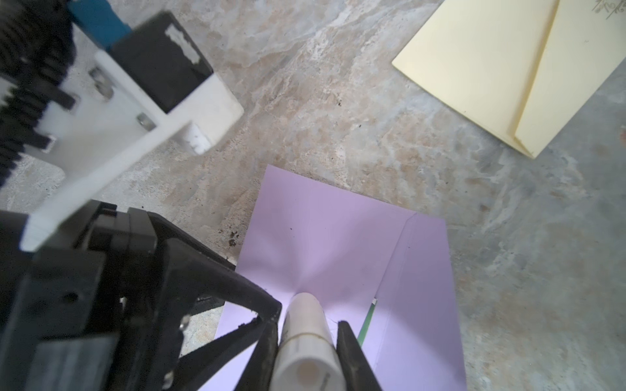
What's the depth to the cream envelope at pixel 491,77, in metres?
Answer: I'd say 0.149 metres.
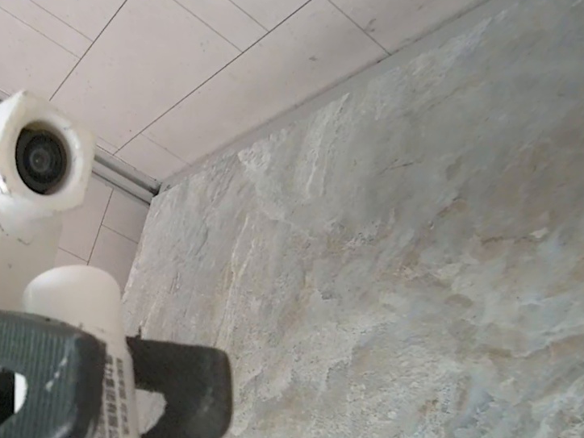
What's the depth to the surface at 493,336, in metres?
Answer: I'd say 0.360 metres.
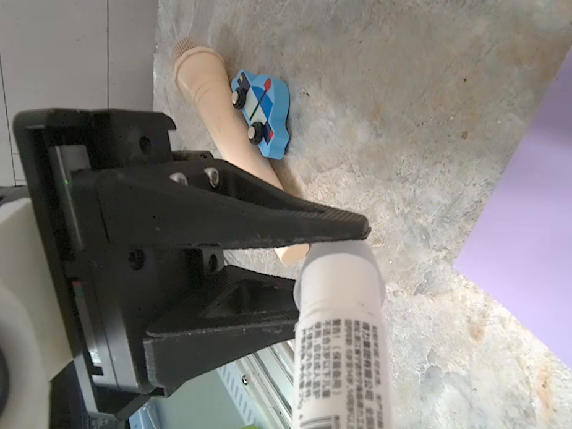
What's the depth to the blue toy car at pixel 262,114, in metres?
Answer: I'd say 0.352 metres.
